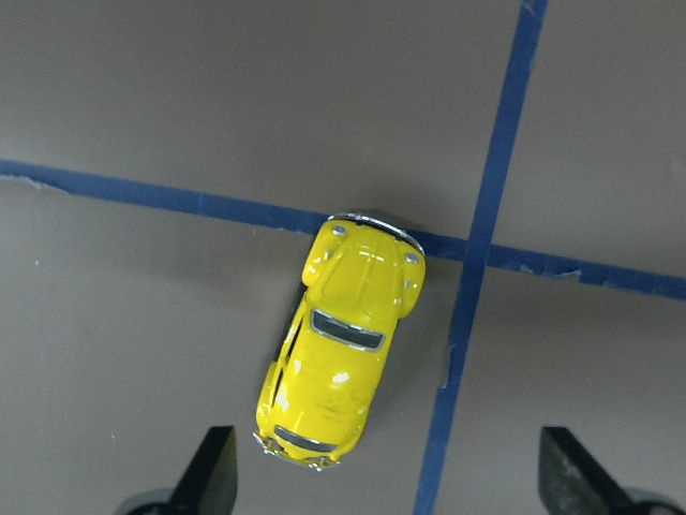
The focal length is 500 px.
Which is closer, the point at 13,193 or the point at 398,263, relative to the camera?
the point at 398,263

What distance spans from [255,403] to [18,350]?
111mm

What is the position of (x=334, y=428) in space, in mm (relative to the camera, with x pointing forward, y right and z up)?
(195, -4, -66)

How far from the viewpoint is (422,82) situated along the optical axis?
0.204 metres

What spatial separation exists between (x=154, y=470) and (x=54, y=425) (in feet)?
0.170

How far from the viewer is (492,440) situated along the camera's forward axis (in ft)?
0.766

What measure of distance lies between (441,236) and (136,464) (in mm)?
180

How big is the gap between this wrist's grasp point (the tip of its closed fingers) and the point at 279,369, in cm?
5.7

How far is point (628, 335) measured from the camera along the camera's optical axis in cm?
22.3

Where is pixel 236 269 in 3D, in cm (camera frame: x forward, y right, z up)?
(22.0, -4.8, -0.5)

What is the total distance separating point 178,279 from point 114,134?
0.219 feet

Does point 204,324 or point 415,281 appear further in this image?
point 204,324

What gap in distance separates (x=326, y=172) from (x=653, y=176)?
0.453ft

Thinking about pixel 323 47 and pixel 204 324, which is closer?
pixel 323 47

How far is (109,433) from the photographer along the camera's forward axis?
235 mm

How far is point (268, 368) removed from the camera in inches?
9.02

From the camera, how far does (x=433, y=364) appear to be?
22.7 centimetres

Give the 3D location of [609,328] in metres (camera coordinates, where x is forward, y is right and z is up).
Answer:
(0.223, 0.118, -0.031)

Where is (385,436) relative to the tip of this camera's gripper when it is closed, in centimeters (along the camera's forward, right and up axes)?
(7.4, 0.6, -2.6)

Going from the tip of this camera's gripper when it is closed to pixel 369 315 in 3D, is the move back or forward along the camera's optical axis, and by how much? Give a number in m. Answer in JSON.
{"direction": "forward", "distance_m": 0.030}

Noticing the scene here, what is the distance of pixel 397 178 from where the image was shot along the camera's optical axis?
211 millimetres

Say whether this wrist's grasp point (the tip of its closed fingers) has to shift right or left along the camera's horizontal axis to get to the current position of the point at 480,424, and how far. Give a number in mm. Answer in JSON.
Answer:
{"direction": "right", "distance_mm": 51}

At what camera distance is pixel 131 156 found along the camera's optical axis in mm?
211

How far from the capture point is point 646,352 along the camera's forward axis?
22.4 centimetres
